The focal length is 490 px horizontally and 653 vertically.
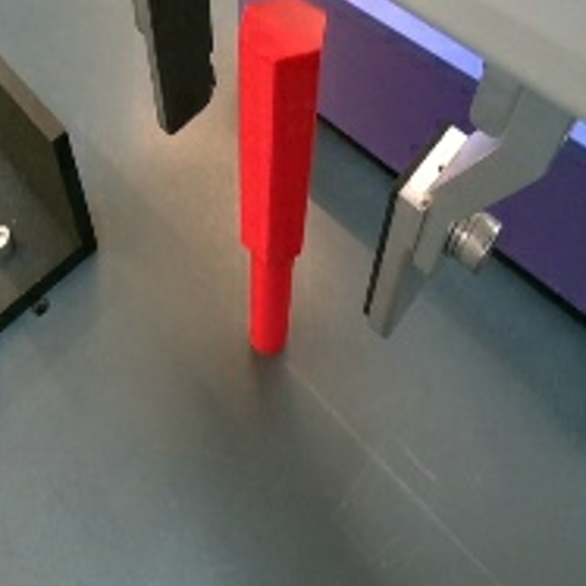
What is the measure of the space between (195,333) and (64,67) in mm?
160

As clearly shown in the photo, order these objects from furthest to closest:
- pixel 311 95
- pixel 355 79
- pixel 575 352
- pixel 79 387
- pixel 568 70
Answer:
1. pixel 355 79
2. pixel 575 352
3. pixel 79 387
4. pixel 311 95
5. pixel 568 70

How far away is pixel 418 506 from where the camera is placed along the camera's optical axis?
0.166 meters

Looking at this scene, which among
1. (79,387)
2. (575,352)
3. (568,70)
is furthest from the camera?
(575,352)

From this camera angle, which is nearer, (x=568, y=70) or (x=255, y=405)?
(x=568, y=70)

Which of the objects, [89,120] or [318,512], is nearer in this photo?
[318,512]

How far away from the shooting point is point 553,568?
0.160 m

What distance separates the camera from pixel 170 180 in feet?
0.751

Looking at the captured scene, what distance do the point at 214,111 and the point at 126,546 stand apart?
0.168 meters

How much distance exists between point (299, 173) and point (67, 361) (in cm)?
10.9

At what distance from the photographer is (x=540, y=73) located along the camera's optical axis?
6.5 centimetres

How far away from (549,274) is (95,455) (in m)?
0.182

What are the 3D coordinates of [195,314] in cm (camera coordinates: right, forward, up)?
(-3.9, 19.5, -0.7)

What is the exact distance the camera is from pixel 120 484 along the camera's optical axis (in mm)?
161

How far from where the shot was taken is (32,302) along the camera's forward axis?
19.1 centimetres

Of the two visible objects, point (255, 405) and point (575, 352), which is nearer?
point (255, 405)

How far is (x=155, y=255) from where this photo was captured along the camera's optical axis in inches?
8.15

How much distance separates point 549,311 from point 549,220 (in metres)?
0.030

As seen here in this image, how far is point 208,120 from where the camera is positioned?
25.0 cm

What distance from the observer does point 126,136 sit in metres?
0.241

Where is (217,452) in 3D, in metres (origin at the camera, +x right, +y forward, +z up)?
(-0.026, 0.169, -0.042)

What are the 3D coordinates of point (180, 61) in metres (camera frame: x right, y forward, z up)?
(-0.039, 0.164, 0.060)

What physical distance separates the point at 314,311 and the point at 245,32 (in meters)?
0.102
